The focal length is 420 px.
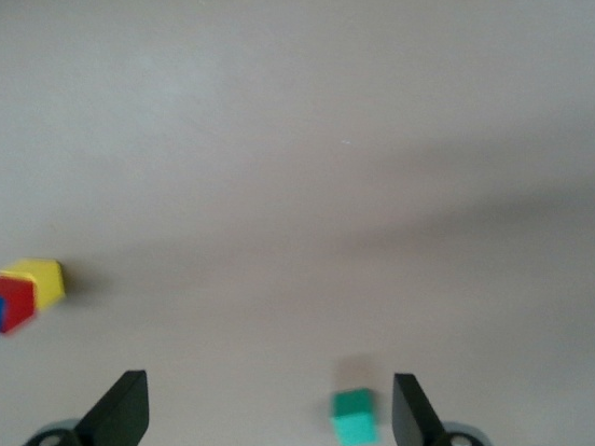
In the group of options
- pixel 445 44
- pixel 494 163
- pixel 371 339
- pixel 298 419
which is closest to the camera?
pixel 445 44

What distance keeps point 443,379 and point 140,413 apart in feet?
1.599

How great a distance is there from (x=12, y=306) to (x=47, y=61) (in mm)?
278

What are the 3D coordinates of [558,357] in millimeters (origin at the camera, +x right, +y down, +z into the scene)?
(331, 170, 515)

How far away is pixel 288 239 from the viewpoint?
0.506 m

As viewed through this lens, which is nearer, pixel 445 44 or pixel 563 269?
pixel 445 44

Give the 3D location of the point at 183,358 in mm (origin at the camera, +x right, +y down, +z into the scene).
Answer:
(-156, 186, 569)

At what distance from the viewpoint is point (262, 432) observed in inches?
23.28

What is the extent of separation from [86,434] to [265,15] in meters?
0.429

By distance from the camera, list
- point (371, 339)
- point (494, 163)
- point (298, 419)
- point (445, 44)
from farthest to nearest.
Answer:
point (298, 419)
point (371, 339)
point (494, 163)
point (445, 44)

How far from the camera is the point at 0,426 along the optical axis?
0.636m

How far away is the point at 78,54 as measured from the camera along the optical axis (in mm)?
470

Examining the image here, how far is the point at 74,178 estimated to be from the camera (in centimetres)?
51.1

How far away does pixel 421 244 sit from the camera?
492 millimetres

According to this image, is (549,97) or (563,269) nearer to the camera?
(549,97)

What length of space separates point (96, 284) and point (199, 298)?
0.461 feet

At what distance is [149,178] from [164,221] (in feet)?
0.181

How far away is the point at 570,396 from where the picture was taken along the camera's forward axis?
1.737 ft

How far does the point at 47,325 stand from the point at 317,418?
1.303 ft

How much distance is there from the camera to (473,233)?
1.582ft

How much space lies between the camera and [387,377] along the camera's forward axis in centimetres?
54.7

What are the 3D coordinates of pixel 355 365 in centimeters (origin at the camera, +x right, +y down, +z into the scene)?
(7.6, 18.9, 54.6)

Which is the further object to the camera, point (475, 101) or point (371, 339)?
point (371, 339)
